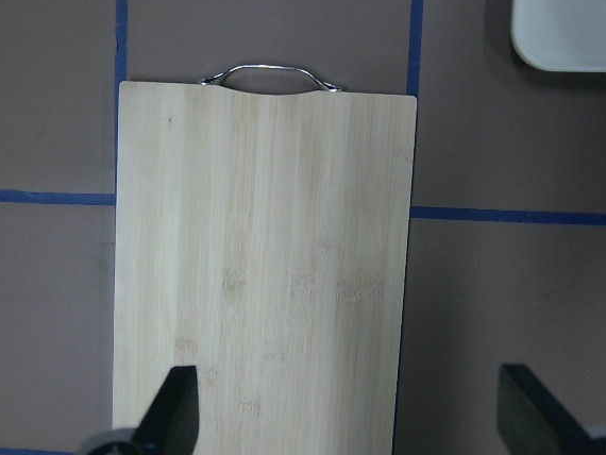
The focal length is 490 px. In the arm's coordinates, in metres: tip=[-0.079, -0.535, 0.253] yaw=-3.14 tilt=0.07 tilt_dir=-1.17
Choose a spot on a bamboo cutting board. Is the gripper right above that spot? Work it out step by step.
Bamboo cutting board: at (264, 204)
Where the gripper would land: (331, 256)
Offset right in the image ≈ -0.056 m
Offset up in the image ≈ 0.044 m
Image right, in the arm's axes = (cos(yaw), sin(yaw)) = (cos(-3.14), sin(-3.14)) = (-1.000, -0.002)
Image up, in the arm's axes = (-sin(yaw), cos(yaw)) = (0.002, -1.000)
Move = offset right · image right + offset up · image up = -0.056 · (-1.000, -0.002) + 0.044 · (0.002, -1.000) = (0.056, -0.044) m
New position = tip + move = (-0.079, -0.535) + (0.056, -0.044) = (-0.023, -0.579) m
Length of the move = √(0.056² + (-0.044)²) = 0.071 m
Lined up (within 0.02 m)? 0.071 ≥ 0.02, so no
